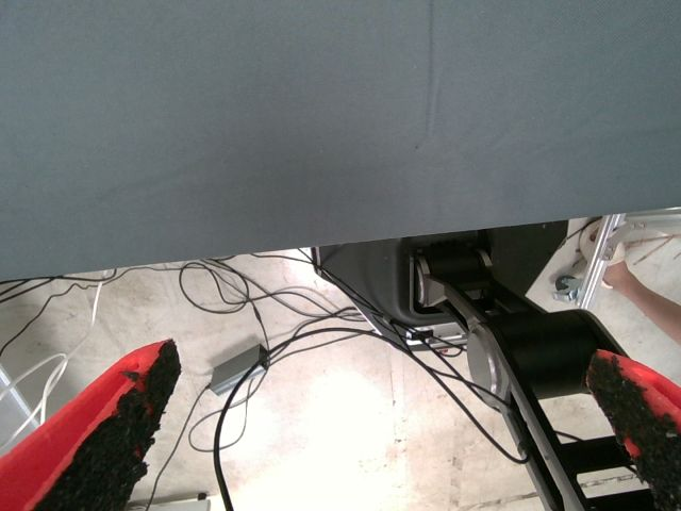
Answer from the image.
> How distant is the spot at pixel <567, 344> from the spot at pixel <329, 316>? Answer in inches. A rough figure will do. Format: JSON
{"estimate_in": 37}
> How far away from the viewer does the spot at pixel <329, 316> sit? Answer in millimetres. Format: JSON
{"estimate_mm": 1411}
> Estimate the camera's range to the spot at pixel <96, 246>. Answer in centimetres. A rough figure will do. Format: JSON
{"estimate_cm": 28}
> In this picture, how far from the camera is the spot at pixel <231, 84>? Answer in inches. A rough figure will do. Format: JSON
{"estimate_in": 10}
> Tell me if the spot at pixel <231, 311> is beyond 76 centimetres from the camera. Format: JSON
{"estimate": true}
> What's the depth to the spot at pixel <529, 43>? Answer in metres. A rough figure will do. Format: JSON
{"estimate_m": 0.25}
